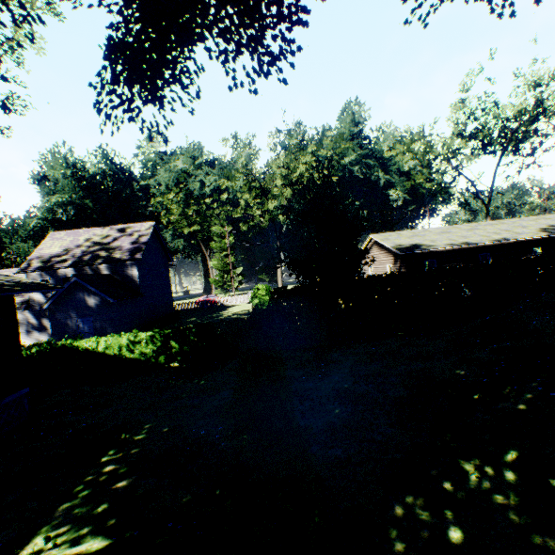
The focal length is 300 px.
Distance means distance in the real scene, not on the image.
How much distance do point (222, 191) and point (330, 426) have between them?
66.5 metres

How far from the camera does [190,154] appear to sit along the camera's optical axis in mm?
66005

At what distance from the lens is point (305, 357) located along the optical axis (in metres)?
13.8

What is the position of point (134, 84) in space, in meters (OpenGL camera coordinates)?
(-4.40, 5.97, -9.43)

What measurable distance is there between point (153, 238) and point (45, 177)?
46.9m

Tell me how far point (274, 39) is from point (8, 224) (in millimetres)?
67109

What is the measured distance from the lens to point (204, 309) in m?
43.7

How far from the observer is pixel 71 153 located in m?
56.6

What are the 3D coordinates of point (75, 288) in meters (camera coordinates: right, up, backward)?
(-16.07, -0.91, -24.34)

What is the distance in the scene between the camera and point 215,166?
71229mm

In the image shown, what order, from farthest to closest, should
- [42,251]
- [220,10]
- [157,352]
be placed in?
[42,251]
[157,352]
[220,10]

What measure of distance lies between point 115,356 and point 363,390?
12.2 metres

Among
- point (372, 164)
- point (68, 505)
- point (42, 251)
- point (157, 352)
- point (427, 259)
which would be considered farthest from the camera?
point (372, 164)

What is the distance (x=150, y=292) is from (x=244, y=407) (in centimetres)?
2976

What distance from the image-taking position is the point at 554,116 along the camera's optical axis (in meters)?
34.2

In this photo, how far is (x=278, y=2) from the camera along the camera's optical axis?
853 cm

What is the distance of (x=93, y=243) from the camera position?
31753 millimetres

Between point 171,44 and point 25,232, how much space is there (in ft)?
205

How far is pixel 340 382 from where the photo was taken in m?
10.4

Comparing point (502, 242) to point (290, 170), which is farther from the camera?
point (290, 170)

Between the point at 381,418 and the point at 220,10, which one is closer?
the point at 381,418

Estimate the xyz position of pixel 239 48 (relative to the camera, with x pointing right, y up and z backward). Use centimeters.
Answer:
(-132, 801, -1060)

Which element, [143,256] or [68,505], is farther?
[143,256]
